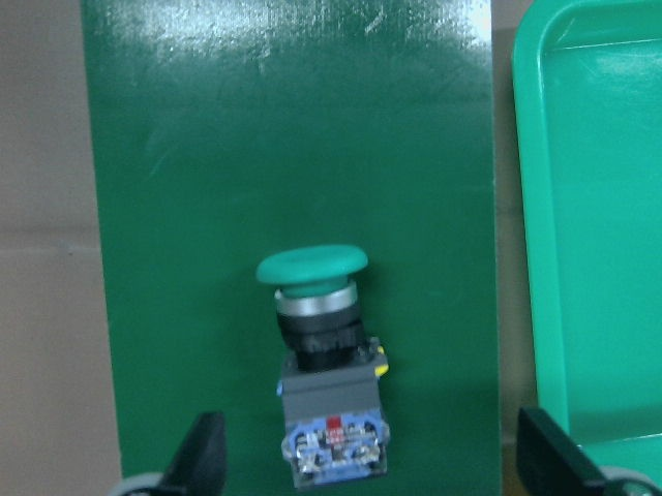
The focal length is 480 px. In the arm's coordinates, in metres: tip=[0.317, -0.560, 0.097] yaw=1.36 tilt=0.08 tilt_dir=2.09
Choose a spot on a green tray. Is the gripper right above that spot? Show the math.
Green tray: pixel (587, 56)
Going straight down, the gripper lands at: (369, 424)
Offset right in the picture: about 0.128 m
Offset up in the picture: about 0.153 m
Picture right, in the arm's axes = (cos(yaw), sin(yaw)) = (cos(1.36), sin(1.36)) = (0.209, 0.978)
Picture up, in the arm's axes = (-sin(yaw), cos(yaw)) = (-0.978, 0.209)
Move = offset right * picture right + offset up * picture up = 0.128 * (0.209, 0.978) + 0.153 * (-0.978, 0.209) = (-0.123, 0.157) m
Goal = tip + move = (0.317, -0.560) + (-0.123, 0.157) = (0.194, -0.403) m
Length of the move = sqrt((-0.123)^2 + 0.157^2) = 0.199 m
Lined up (within 0.02 m)? 0.199 >= 0.02, so no
